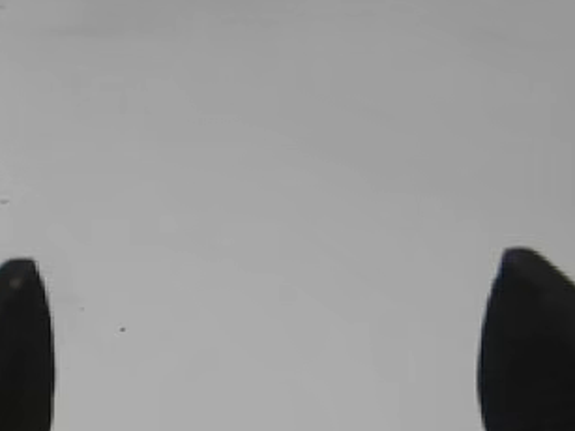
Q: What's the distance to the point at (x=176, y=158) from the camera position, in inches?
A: 16.6 inches
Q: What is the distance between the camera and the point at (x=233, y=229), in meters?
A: 0.401 meters
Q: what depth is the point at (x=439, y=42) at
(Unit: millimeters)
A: 487 millimeters
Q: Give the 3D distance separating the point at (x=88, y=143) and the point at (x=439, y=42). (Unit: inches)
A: 7.6 inches
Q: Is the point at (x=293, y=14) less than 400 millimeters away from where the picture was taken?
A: No
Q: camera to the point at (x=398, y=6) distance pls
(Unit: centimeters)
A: 50.0 centimeters
